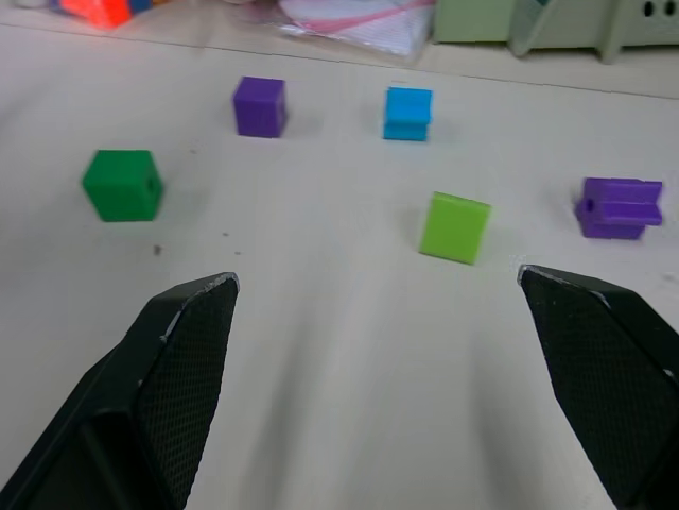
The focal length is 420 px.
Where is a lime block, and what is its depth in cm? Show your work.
Pixel: (455, 225)
Opposite edges: (446, 258), (463, 198)
Span in pixels = √((463 - 446)² + (258 - 198)²) = 62 px
True span ≈ 3.2 cm
Distance = focal length · true span / span in pixels = 420 · 3.2 / 62 = 21.7 cm
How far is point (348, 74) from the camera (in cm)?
33.9
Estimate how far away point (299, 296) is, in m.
0.20
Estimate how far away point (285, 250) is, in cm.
21.8
